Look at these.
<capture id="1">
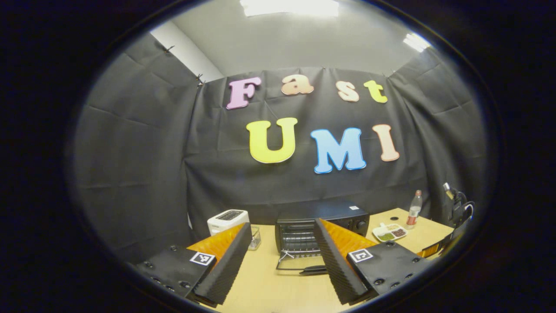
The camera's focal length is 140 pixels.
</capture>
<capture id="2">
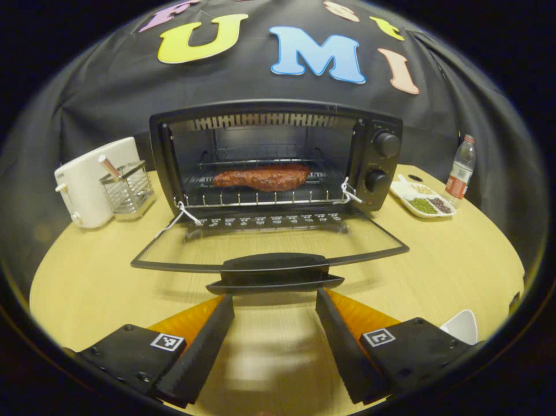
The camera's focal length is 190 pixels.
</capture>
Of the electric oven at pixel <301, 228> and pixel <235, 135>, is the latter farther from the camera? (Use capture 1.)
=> Yes
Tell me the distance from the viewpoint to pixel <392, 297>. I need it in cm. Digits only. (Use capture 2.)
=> 17.2
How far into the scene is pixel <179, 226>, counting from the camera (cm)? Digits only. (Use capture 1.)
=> 66.1
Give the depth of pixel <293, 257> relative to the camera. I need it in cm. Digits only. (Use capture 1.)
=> 40.7
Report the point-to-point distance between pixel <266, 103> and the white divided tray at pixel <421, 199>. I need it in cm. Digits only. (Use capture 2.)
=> 41.5
